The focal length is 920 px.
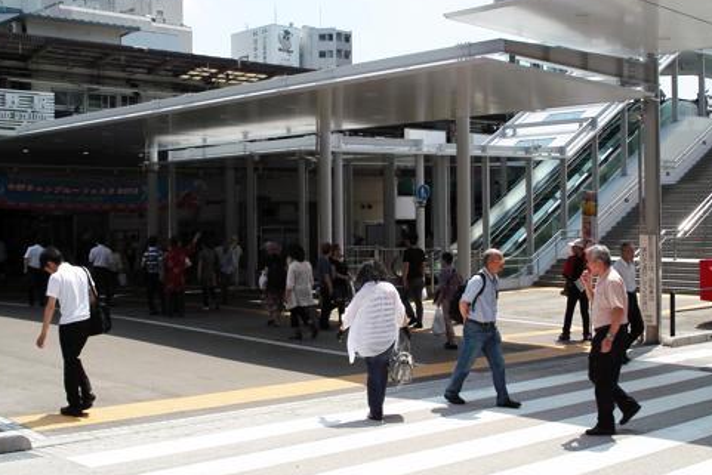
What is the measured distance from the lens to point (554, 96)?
17.9 meters

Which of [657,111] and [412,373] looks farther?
[657,111]

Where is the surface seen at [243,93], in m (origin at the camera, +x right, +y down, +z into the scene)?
(-2.13, -2.72, 17.26)

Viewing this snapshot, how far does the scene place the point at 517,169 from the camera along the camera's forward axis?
39.5 metres

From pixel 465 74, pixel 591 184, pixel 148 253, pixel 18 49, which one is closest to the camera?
pixel 465 74

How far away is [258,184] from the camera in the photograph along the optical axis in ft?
107

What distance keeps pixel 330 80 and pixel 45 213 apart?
19773mm

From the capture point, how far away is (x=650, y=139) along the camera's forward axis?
1603 cm

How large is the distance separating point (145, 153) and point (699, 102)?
2082 cm

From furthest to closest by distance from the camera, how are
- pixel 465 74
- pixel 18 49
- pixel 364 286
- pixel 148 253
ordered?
pixel 18 49
pixel 148 253
pixel 465 74
pixel 364 286

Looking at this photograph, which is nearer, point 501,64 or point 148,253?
point 501,64

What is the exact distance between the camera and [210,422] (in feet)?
32.3

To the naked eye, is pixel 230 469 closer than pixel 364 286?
Yes

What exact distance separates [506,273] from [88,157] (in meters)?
13.8

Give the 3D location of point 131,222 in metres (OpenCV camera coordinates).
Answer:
(-8.13, -0.54, 33.01)

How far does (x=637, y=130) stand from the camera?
31.6m

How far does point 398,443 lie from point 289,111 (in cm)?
1214

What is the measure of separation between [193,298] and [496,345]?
16.2 m

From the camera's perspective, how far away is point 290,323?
17953 mm

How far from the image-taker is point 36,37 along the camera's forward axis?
3516cm

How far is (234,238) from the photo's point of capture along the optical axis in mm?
24272

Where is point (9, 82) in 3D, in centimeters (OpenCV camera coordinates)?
(-1481, -664, 3878)

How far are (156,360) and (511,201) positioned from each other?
18.1m
